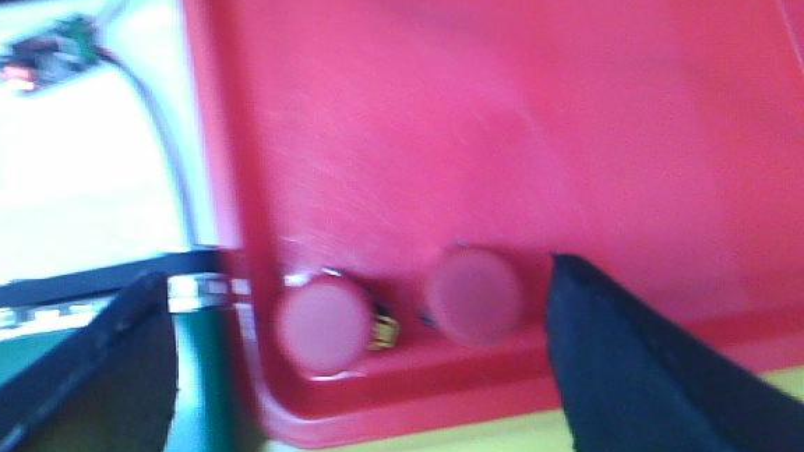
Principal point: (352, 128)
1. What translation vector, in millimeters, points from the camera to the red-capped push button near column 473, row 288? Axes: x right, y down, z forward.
(46, 60, 261)
